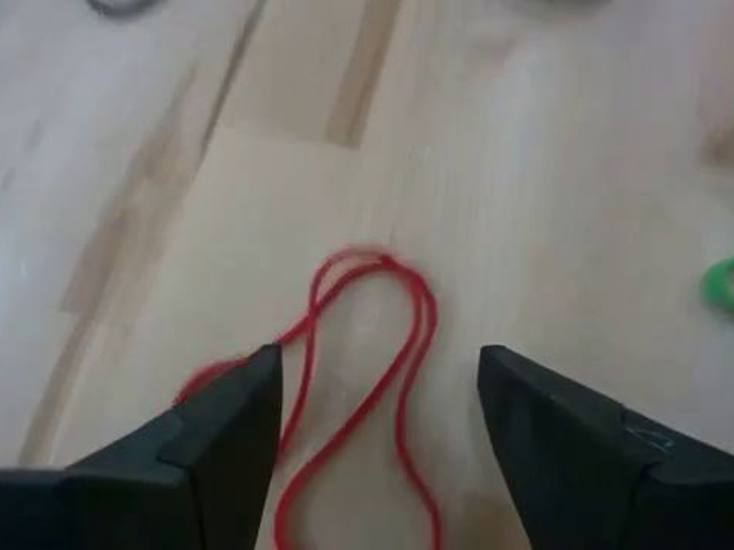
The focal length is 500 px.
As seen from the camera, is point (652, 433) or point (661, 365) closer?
point (652, 433)

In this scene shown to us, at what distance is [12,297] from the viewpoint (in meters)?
0.127

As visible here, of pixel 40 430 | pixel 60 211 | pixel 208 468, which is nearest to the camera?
pixel 208 468

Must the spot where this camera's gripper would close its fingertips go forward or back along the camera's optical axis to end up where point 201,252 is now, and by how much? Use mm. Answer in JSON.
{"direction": "forward", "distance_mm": 20}

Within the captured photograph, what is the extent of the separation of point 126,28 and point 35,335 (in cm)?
10.3

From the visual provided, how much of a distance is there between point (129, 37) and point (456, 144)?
0.112 m

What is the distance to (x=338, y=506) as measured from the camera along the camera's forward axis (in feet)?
0.351

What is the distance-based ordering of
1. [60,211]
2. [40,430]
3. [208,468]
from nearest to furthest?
[208,468], [40,430], [60,211]

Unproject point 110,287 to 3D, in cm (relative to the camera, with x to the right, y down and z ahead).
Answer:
(-6.8, 0.3, 12.7)

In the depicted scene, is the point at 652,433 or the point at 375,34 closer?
the point at 652,433

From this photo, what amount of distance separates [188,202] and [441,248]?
70 mm

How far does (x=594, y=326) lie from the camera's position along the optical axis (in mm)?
119

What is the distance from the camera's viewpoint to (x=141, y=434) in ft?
0.214

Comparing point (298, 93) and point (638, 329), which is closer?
point (638, 329)

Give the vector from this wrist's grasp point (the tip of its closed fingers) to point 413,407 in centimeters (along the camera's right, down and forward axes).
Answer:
(0.7, 1.0, 0.4)

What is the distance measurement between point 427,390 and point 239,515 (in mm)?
53

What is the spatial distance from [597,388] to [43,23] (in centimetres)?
20.1

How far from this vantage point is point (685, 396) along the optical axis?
11.3 cm

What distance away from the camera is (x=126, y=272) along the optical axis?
128 mm

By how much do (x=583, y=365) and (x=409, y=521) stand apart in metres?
0.053

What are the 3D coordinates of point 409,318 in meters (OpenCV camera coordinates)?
(0.010, 0.011, 0.121)

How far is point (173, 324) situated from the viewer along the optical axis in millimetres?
123

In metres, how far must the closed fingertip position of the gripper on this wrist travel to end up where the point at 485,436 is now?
0.028

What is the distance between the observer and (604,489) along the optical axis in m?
0.067

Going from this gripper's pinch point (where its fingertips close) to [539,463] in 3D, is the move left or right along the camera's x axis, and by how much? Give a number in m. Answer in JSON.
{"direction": "right", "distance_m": 0.025}

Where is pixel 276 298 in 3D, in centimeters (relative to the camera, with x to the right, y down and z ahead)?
(-2.3, 0.6, 12.4)

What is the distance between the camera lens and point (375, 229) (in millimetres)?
129
